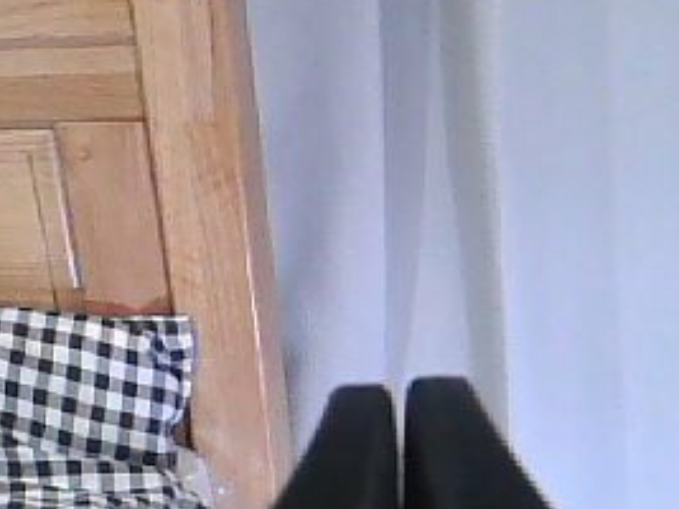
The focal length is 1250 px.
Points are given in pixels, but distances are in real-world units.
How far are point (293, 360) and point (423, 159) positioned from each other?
203 mm

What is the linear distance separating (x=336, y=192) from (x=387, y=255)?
0.070m

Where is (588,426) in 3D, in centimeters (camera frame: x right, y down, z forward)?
(20.7, 14.2, 105.0)

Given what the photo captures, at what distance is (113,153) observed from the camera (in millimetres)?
817

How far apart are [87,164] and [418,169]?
0.284 m

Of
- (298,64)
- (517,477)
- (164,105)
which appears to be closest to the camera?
(517,477)

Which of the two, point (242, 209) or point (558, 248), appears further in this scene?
point (558, 248)

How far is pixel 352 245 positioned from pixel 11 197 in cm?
29.3

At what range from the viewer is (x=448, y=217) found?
1.007 meters

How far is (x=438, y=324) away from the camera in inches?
41.29

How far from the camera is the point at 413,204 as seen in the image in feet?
3.304

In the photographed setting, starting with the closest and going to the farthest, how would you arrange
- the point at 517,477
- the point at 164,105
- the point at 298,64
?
the point at 517,477 → the point at 164,105 → the point at 298,64

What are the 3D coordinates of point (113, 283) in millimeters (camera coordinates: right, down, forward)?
(-150, 19, 851)

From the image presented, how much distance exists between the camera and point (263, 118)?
0.959m

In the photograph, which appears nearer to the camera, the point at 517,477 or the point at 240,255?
the point at 517,477

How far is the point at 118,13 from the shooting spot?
0.808 metres

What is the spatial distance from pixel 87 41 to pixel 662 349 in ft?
1.695

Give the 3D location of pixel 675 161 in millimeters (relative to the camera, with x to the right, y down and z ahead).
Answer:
(254, -70, 939)

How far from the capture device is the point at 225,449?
0.885m

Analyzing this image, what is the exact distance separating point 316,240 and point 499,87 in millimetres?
202

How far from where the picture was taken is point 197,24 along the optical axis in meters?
0.771

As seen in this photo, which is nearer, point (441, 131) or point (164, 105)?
point (164, 105)

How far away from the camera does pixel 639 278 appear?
987mm
